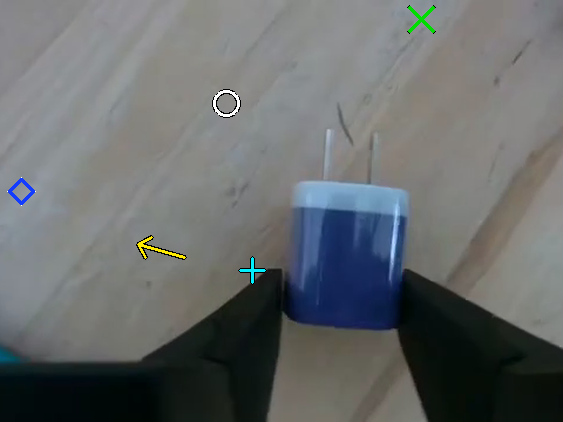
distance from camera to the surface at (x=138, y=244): 4 in
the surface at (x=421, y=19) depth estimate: 5 in
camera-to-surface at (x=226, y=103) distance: 4 in
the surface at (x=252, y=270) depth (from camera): 4 in
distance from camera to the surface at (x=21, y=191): 4 in
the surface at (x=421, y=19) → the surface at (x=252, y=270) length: 4 in
